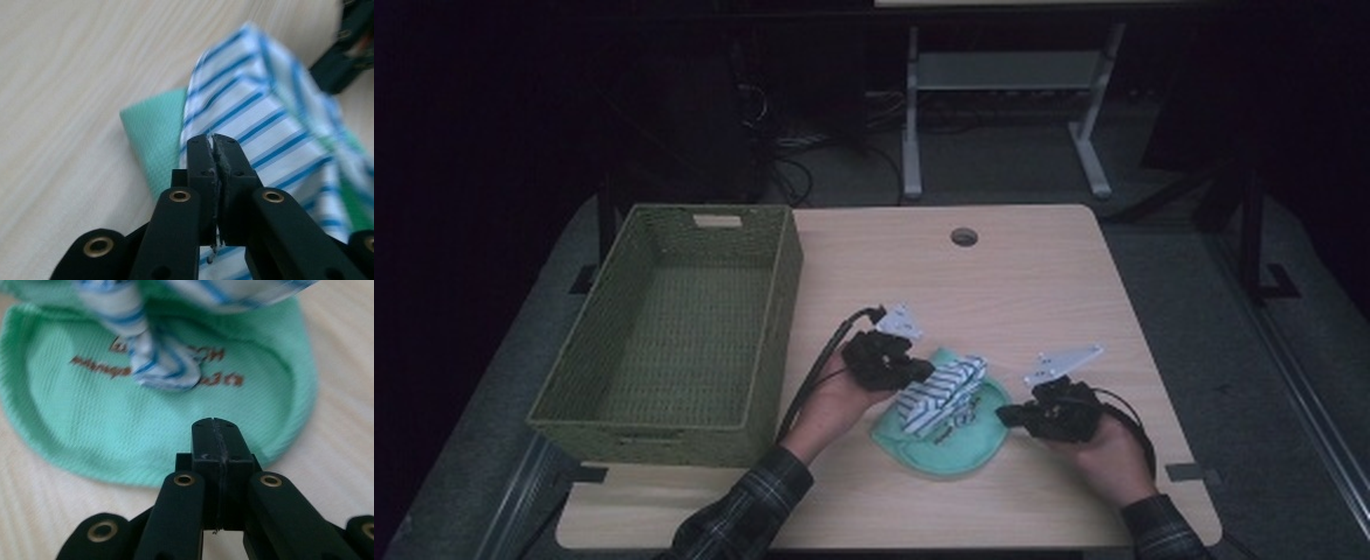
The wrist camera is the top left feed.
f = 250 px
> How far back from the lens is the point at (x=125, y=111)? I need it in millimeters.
165
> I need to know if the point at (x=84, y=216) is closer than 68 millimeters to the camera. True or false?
False
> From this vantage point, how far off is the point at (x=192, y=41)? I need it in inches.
9
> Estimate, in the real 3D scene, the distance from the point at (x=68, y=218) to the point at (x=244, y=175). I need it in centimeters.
12
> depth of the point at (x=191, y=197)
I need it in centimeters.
7
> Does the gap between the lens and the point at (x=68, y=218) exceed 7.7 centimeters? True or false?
True
